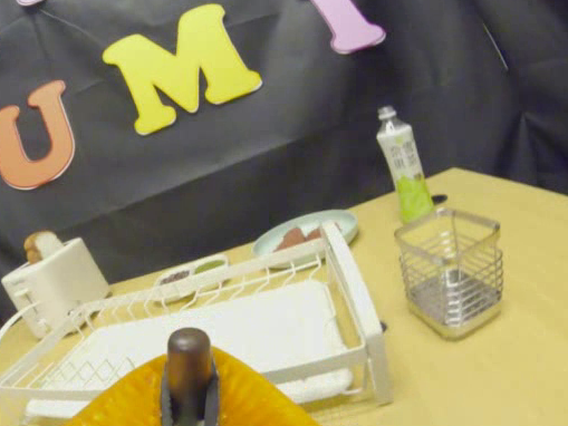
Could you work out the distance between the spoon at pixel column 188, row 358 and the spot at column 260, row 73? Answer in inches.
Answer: 34.1 in
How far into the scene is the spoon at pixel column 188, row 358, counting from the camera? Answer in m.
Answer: Around 0.099 m.
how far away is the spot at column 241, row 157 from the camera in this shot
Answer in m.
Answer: 0.862 m from the camera.
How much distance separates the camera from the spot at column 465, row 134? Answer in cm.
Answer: I'd say 90.1 cm.
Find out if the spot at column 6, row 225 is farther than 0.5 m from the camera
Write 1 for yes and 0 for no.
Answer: 1
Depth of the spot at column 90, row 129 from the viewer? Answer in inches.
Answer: About 31.7 in.
